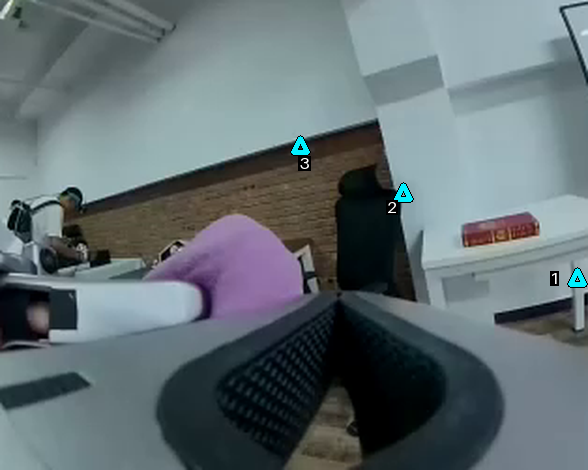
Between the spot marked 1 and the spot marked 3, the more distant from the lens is the spot marked 3.
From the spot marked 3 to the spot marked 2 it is 0.79 m.
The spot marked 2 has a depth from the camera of 1.43 m.
